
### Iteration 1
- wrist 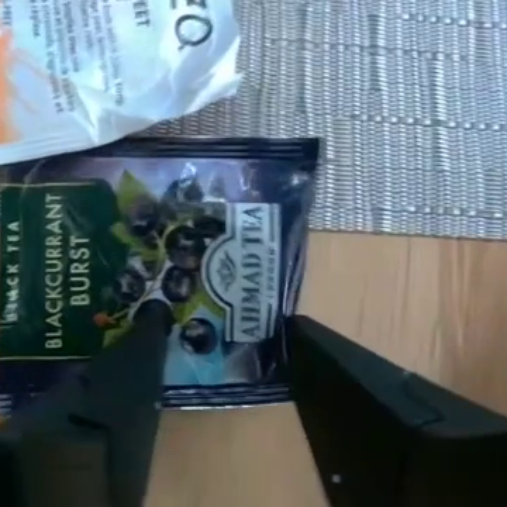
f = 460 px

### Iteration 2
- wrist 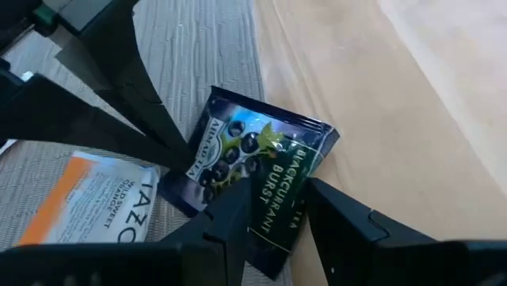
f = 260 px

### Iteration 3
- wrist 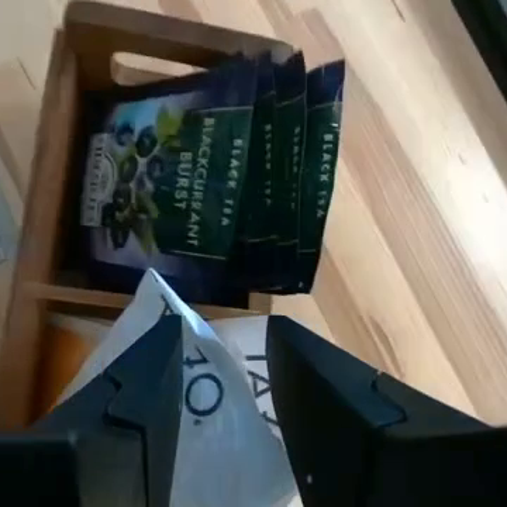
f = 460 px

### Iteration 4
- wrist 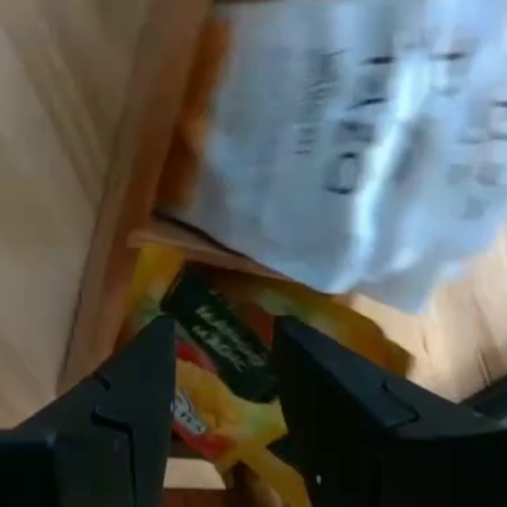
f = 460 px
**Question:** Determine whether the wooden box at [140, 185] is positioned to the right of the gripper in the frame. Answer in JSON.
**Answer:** {"value": false}

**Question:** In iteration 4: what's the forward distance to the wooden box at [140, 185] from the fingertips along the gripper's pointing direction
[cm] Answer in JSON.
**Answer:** {"value_cm": 4}

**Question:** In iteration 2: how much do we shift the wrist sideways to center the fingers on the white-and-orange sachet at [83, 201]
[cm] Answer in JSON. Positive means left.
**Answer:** {"left_cm": 11}

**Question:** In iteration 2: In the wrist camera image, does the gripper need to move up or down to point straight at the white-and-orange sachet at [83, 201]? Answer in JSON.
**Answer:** {"value": "down"}

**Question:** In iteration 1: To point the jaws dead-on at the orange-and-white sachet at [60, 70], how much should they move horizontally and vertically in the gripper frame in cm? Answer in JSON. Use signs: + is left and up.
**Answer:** {"left_cm": 4, "up_cm": 6}

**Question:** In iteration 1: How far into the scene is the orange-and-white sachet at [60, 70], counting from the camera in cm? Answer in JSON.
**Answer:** {"value_cm": 10}

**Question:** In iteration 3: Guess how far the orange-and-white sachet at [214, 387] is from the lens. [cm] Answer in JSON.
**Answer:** {"value_cm": 11}

